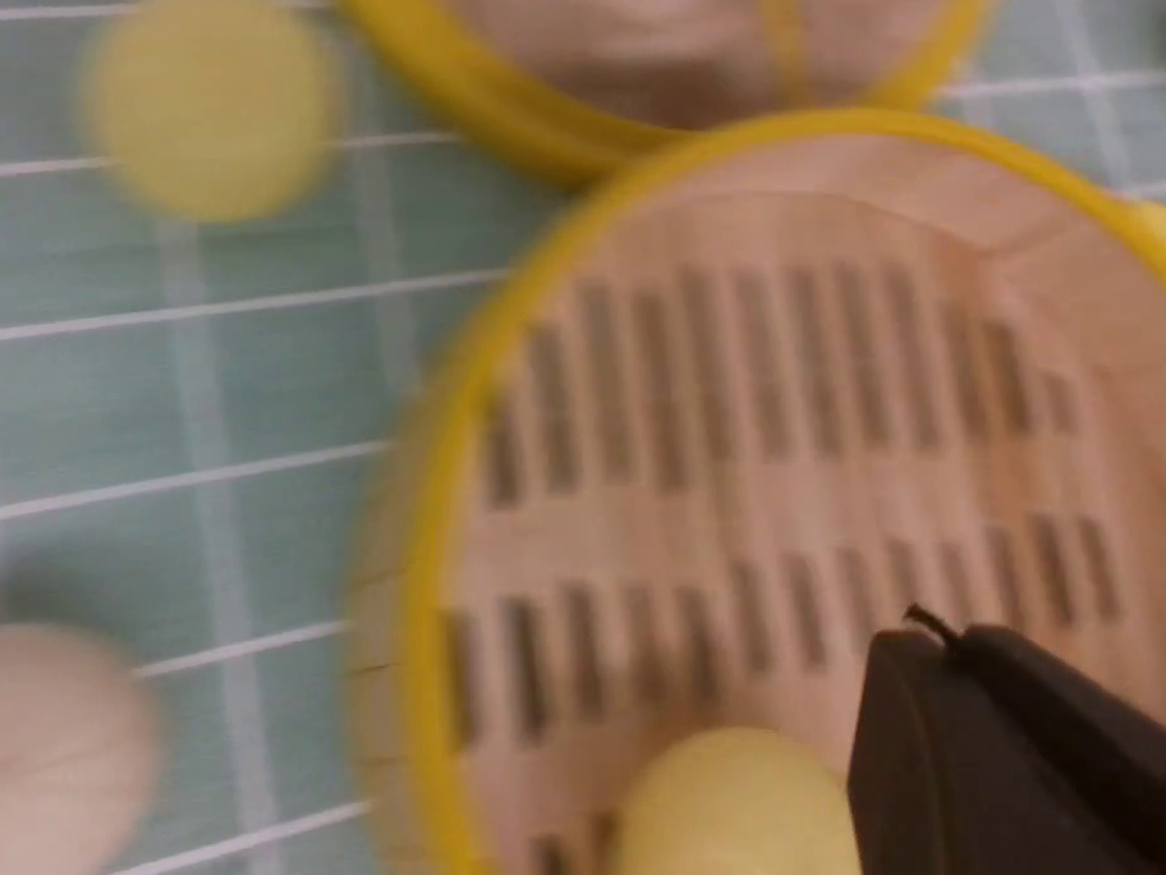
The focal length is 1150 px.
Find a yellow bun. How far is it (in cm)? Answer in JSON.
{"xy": [211, 77], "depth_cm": 25.3}
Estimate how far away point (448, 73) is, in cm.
28.1
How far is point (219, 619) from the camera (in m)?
0.256
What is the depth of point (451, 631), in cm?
22.8
